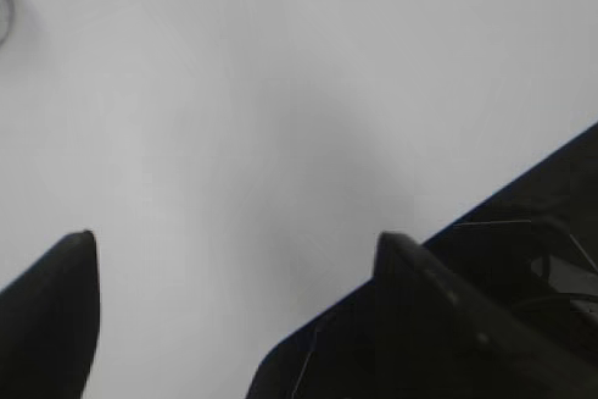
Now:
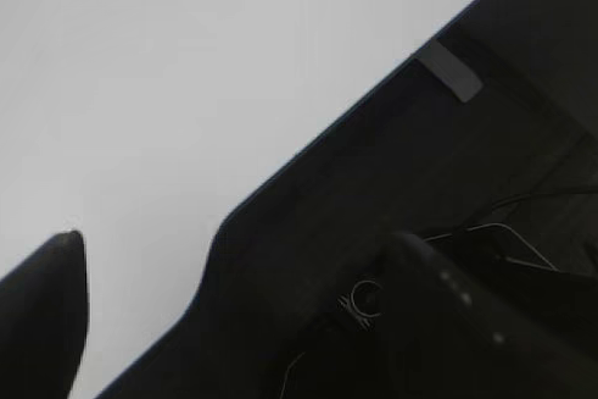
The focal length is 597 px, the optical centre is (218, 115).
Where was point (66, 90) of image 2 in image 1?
[139, 205]
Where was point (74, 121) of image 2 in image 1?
[145, 238]
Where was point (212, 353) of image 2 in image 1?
hidden
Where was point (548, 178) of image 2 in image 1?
out of view
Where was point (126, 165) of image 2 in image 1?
[188, 287]
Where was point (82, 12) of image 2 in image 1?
[157, 123]
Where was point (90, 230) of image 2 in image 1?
[154, 344]
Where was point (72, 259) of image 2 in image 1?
on the gripper
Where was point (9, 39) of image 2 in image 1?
[89, 145]
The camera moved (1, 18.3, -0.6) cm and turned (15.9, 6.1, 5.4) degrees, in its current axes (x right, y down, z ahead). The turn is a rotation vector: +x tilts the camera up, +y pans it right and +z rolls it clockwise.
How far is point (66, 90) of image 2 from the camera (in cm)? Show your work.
Match in image 1: (139, 205)
Lens distortion: small
With the camera's turn undone = (139, 205) rotated by (-15.9, -6.1, -5.4) degrees = (81, 402)
Disparity in y = 402 − 90 = 312 px
Pixels from centre = 402 − 115 = 287 px
Depth = (focal length × move down − pixels from centre × move ahead) ÷ disparity = (597 × 18.3 − 287 × (-0.6)) ÷ 312 = (10925.1 − (-172.2)) ÷ 312 = 11097.3 ÷ 312 = 35.6 cm
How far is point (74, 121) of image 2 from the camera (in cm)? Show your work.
Match in image 1: (145, 238)
Lens distortion: small
With the camera's turn undone = (145, 238) rotated by (-15.9, -6.1, -5.4) degrees = (90, 441)
Disparity in y = 441 − 121 = 320 px
Pixels from centre = 441 − 115 = 326 px
Depth = (focal length × move down − pixels from centre × move ahead) ÷ disparity = (597 × 18.3 − 326 × (-0.6)) ÷ 320 = (10925.1 − (-195.6)) ÷ 320 = 11120.7 ÷ 320 = 34.8 cm
